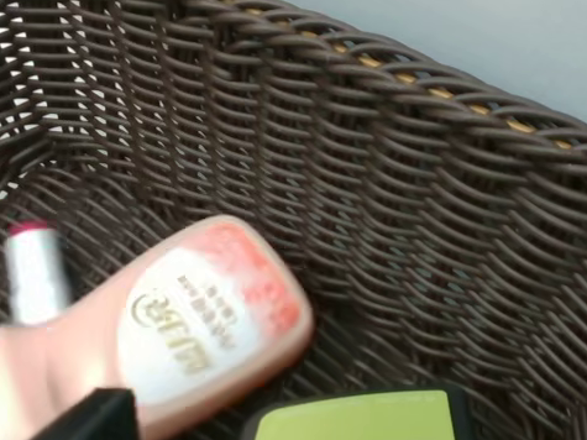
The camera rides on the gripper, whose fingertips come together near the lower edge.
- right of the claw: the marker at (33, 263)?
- no
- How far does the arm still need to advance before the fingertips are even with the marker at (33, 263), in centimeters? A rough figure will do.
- Something like 14 cm.
